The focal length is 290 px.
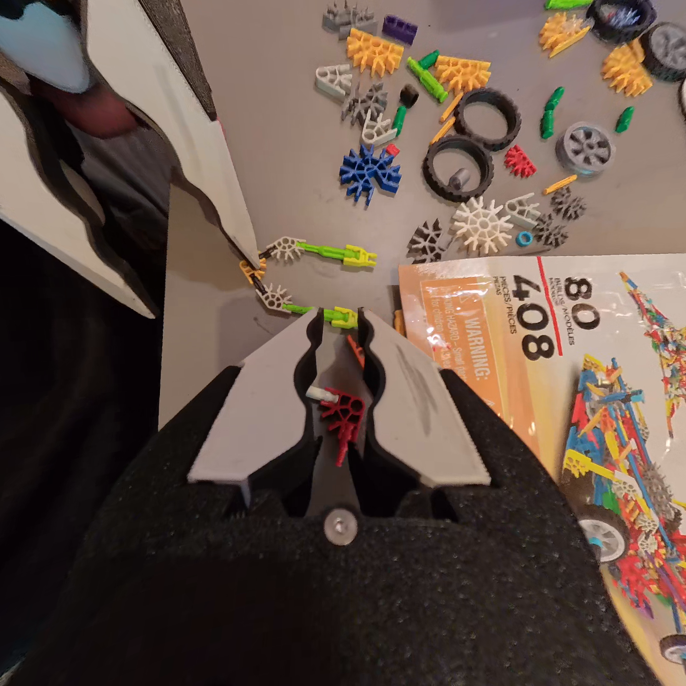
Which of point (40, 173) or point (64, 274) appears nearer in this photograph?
point (40, 173)

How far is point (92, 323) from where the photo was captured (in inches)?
6.11

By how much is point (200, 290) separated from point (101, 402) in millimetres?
78

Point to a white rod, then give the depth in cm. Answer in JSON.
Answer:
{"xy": [317, 393], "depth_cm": 15.2}

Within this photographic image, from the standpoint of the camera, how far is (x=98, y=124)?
0.471ft

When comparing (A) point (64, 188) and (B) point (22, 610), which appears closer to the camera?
(A) point (64, 188)

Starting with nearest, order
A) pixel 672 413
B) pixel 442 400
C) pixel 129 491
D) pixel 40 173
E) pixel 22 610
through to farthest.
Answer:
pixel 129 491 < pixel 442 400 < pixel 40 173 < pixel 22 610 < pixel 672 413

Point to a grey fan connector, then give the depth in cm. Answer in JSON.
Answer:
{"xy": [274, 297], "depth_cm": 16.3}

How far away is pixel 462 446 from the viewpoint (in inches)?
2.77

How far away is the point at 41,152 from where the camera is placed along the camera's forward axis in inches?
4.20

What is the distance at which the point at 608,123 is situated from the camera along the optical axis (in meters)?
0.207

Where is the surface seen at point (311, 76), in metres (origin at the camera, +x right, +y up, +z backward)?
(-0.021, 0.176, -0.190)

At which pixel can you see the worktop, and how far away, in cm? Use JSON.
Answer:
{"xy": [289, 155], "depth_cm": 18.0}

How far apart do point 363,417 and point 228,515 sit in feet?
0.349

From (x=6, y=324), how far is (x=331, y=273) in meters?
0.154

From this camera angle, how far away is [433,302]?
158 millimetres

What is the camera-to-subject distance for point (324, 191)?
178mm

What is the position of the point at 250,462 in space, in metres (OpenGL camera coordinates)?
(-0.021, -0.027, -0.066)

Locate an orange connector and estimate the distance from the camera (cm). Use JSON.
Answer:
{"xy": [252, 271], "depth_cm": 16.2}

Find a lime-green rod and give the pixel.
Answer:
(297,308)

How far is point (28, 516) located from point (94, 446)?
0.034m

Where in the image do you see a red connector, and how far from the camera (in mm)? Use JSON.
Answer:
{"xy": [343, 410], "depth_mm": 155}

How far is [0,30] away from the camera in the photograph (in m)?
0.102
